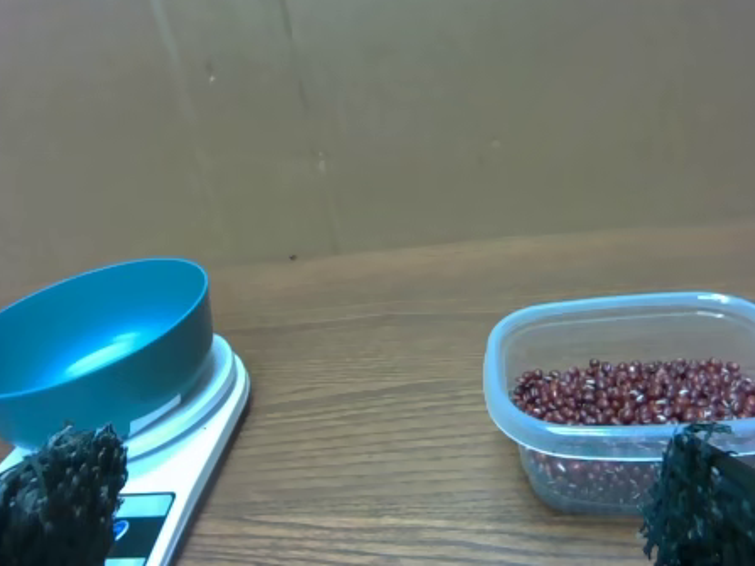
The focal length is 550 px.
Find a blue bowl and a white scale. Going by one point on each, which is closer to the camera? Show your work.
Blue bowl: at (38, 352), depth ≈ 40.7 cm
White scale: at (181, 436), depth ≈ 35.6 cm
Comparison: 35.6 < 40.7
Closer: white scale
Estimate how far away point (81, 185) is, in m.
0.661
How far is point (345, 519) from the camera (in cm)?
31.1
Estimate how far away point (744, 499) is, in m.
0.074
